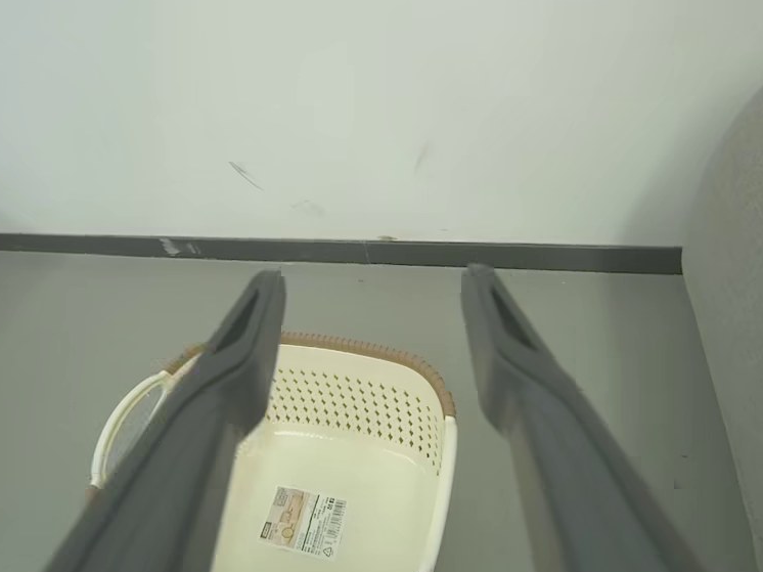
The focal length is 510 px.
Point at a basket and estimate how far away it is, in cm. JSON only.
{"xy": [344, 464], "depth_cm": 52.7}
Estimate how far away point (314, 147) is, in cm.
61.8
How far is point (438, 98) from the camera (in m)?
0.529
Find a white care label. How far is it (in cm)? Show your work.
Position in the image: (303, 520)
Edges: (268, 514), (341, 530)
Size in the image = √((341 - 268)² + (530 - 514)²) = 75 px
True size ≈ 7.6 cm
Depth = focal length × true size / size in the image = 510 × 7.6 / 75 = 51.7 cm
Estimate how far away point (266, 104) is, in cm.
59.0
